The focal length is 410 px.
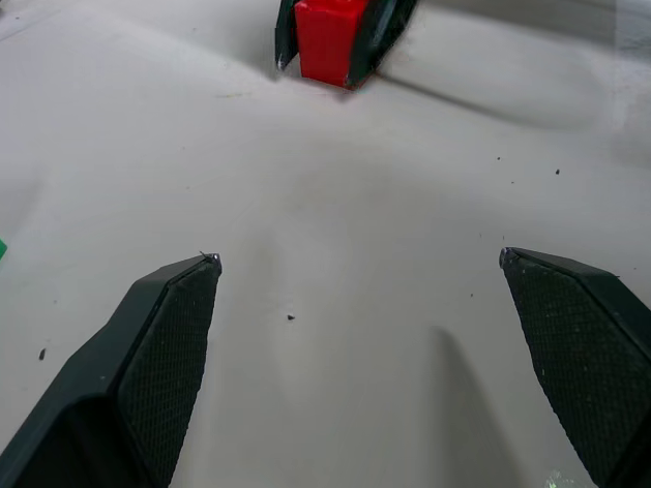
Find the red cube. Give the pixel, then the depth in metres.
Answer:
(328, 39), 0.190 metres

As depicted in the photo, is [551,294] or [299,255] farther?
[299,255]

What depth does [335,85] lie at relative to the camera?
20.7cm

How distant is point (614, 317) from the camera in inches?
2.54

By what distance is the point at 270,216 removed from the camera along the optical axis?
0.515 ft

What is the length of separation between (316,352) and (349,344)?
1.0cm

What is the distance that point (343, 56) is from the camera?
7.61 inches

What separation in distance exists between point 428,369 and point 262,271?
63 mm

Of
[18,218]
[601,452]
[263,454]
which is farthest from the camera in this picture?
[18,218]

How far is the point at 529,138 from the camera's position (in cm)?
17.9

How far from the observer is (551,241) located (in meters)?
0.144

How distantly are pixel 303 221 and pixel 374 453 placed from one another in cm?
8.2

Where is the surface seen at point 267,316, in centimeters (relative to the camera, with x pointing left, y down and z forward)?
(1.9, 2.3, 13.1)

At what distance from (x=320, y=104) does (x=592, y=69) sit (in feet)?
0.474

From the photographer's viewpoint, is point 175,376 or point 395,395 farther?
point 395,395

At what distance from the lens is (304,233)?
0.151m

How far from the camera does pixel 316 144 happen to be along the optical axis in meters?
0.182

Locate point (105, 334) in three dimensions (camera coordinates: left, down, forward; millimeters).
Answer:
(35, 14, 64)
